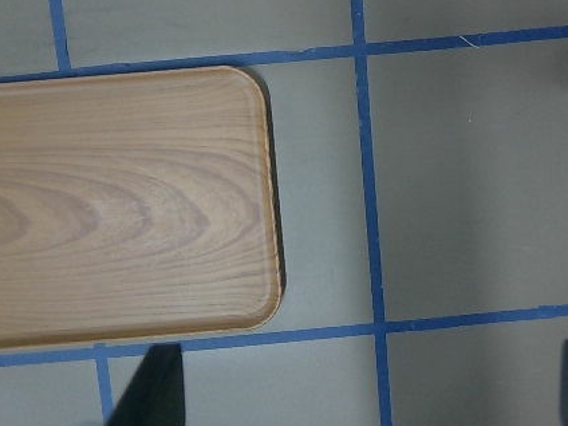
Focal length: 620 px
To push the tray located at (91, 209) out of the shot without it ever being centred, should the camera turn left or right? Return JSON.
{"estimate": "right"}
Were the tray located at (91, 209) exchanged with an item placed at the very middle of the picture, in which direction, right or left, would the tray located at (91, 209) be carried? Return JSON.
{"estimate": "right"}
